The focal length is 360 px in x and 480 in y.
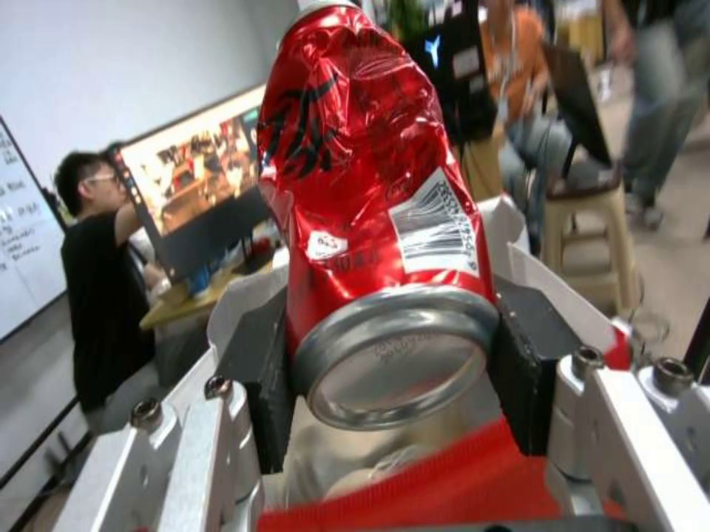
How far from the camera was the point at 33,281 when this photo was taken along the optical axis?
6.736 feet

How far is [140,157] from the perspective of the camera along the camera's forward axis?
3.729 ft

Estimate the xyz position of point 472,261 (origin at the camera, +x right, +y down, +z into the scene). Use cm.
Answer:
(3.0, -0.1, 9.2)

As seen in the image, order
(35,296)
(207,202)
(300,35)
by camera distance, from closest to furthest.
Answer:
(300,35), (207,202), (35,296)

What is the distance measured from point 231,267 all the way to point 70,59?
203.2 cm

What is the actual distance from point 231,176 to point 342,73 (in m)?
1.303

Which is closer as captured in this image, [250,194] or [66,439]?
[250,194]

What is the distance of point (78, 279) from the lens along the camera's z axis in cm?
133.0

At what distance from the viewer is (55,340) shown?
225.0 centimetres

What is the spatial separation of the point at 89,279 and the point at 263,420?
1579 millimetres

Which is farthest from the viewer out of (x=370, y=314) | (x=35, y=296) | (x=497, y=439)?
(x=35, y=296)

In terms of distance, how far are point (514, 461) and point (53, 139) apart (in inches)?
118.50

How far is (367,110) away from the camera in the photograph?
10.6 centimetres

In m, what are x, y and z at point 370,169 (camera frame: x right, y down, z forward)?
(0.005, -0.021, 0.102)

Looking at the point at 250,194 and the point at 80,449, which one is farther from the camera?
the point at 80,449

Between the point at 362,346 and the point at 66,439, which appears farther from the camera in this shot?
the point at 66,439

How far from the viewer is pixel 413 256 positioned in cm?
8.9

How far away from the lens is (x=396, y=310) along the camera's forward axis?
0.278 ft

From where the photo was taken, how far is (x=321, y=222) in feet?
0.329

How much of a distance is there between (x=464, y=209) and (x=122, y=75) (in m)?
3.422

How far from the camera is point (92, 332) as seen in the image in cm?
136.3

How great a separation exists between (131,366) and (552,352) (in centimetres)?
165.9

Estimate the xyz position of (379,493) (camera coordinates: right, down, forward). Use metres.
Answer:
(0.014, 0.096, 0.205)
